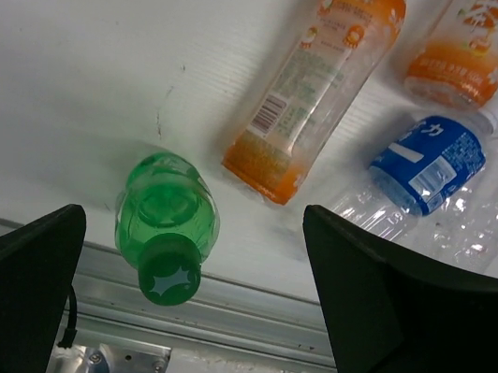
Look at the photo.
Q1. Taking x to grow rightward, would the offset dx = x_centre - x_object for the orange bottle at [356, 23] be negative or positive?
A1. negative

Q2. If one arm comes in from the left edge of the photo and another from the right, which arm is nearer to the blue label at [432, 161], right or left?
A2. right

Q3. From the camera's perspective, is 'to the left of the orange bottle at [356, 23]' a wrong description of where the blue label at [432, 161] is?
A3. yes

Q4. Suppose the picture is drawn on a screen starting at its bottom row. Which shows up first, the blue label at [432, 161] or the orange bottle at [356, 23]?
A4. the blue label

